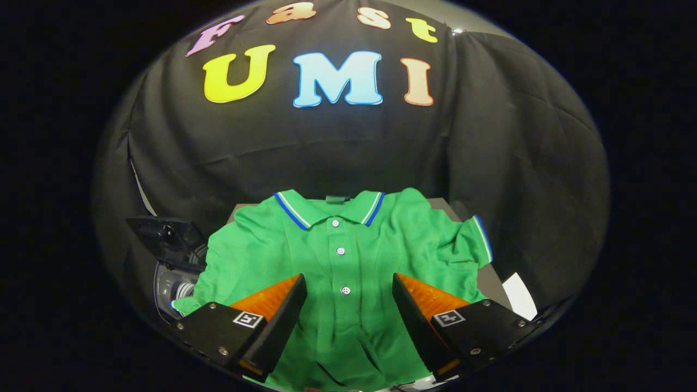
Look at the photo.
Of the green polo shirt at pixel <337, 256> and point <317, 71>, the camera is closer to the green polo shirt at pixel <337, 256>.
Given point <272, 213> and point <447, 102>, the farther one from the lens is point <447, 102>.
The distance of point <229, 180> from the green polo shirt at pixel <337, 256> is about 711 mm.
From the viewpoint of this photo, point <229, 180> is 640 mm away.
